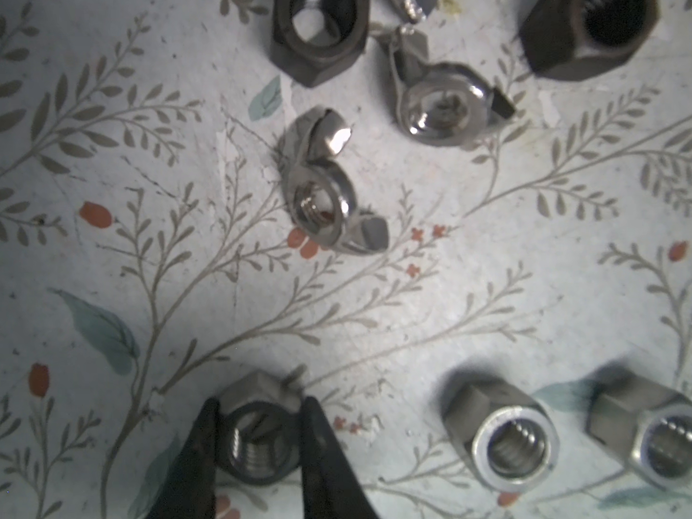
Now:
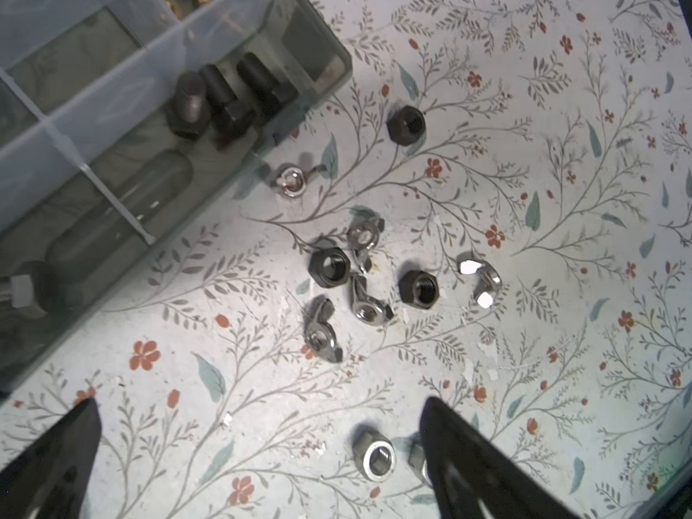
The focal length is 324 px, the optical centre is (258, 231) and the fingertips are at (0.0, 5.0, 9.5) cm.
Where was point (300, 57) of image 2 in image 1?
out of view
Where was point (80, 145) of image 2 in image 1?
out of view
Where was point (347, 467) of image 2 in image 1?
[437, 456]
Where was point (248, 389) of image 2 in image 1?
[185, 340]
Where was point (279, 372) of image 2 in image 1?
[245, 296]
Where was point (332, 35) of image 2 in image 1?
out of view
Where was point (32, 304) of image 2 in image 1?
out of view
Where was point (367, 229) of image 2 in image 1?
out of view
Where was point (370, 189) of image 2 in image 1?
out of view
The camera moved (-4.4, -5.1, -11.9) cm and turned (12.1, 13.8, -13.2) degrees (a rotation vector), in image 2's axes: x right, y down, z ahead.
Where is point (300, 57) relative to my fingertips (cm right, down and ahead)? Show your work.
Match in image 1: out of view, so can't triangulate
Depth ≈ 20.8 cm
Right of the camera ≈ 2.7 cm
Down from the camera ≈ -10.5 cm
Offset = (right, down, depth) − fingertips = (2.7, -10.5, 20.8) − (0.0, 5.0, 9.5) = (2.7, -15.5, 11.3) cm
Is that point where the fingertips would close? no
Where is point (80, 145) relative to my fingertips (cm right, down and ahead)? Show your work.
Match in image 1: out of view, so can't triangulate
Depth ≈ 16.1 cm
Right of the camera ≈ -8.9 cm
Down from the camera ≈ -4.0 cm
Offset = (right, down, depth) − fingertips = (-8.9, -4.0, 16.1) − (0.0, 5.0, 9.5) = (-8.9, -9.0, 6.6) cm
Is that point where the fingertips would close? no
